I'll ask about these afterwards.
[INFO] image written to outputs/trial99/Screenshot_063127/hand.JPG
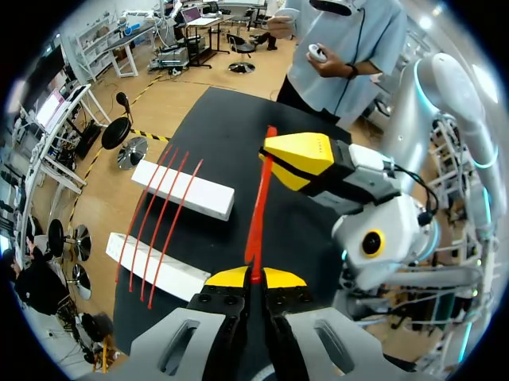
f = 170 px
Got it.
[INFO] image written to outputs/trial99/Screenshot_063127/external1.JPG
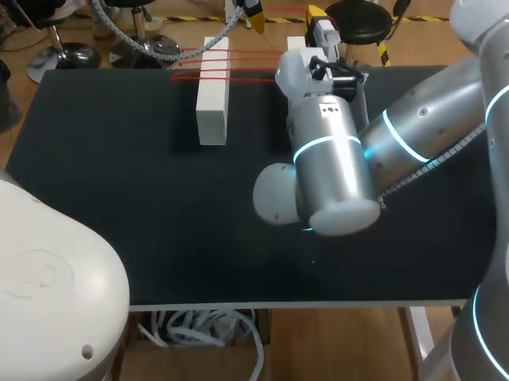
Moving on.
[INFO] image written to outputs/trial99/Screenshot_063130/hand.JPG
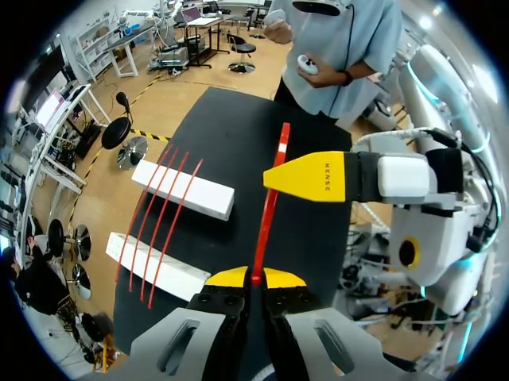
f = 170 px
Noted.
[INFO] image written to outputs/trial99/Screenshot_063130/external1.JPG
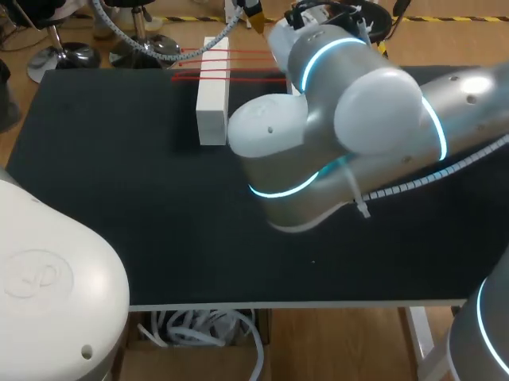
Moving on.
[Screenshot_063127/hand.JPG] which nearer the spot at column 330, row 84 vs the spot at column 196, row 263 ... The spot at column 196, row 263
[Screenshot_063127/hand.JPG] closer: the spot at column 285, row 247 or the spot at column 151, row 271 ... The spot at column 151, row 271
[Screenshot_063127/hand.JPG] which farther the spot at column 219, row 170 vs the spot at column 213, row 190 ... The spot at column 219, row 170
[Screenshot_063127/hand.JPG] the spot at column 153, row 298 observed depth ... 36 centimetres
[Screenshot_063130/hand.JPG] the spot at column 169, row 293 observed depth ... 38 centimetres
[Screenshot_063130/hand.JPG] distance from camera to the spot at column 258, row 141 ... 56 centimetres
